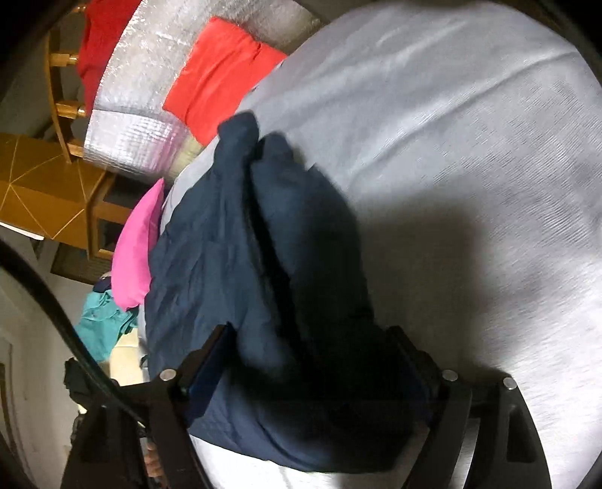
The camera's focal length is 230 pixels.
1. Find the distance between the point at 283,382 and the camera. Use mm.
About 99mm
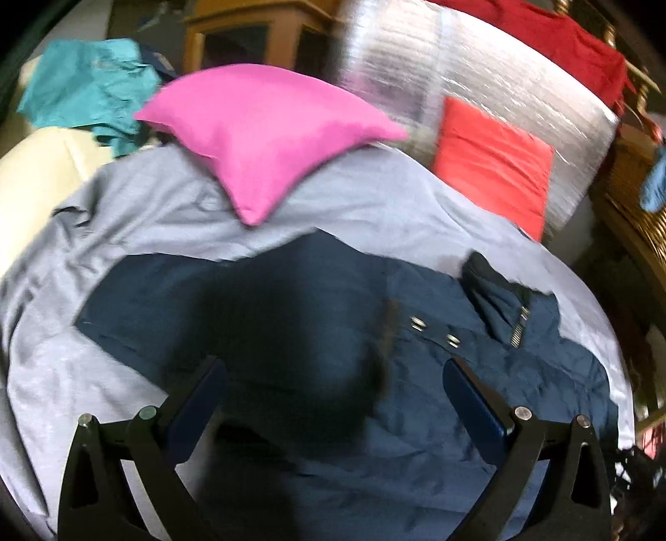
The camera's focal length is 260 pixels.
2. Find the distance between the point at 146,116 and the camera. Use mm.
About 304mm
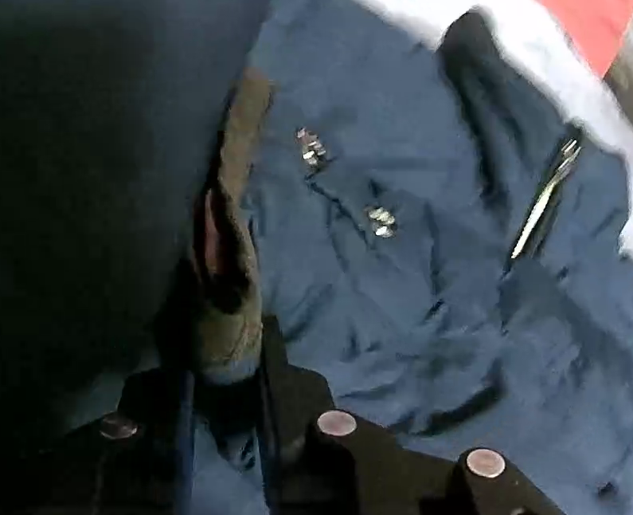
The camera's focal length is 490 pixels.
3. Find the distance between the point at 388,188 and the camera. Use mm.
About 214mm
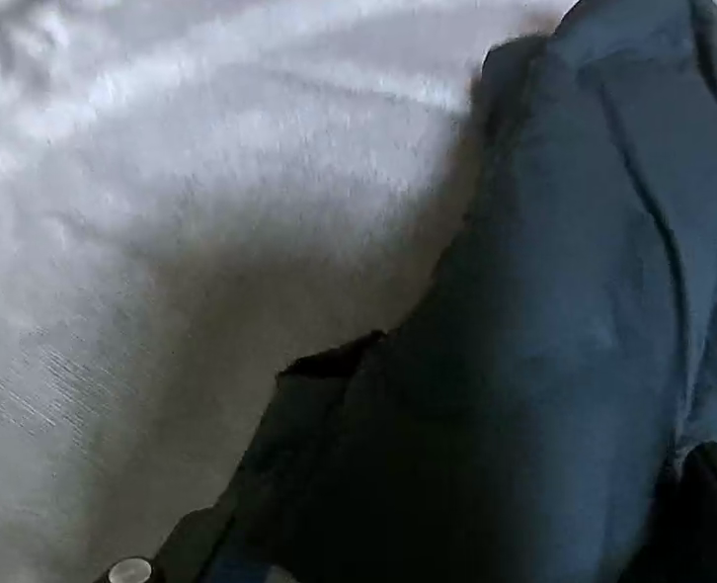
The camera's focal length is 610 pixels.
4. Find the distance between the point at 640,394 and the camera. Use mm.
About 106mm
